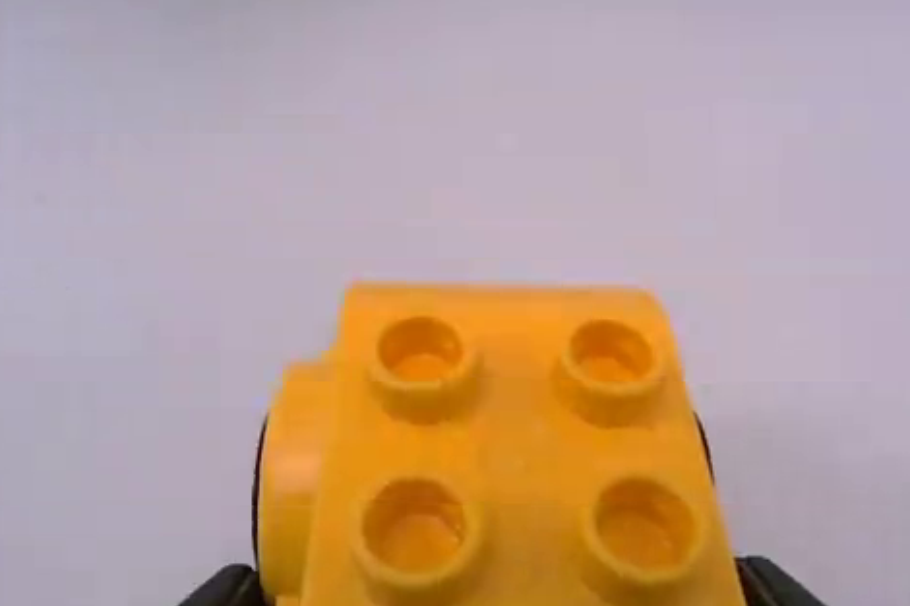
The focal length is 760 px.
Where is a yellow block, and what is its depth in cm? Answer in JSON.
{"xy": [496, 570], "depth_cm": 6.4}
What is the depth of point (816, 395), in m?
0.16
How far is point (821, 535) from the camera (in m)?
0.14
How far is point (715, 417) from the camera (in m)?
0.16
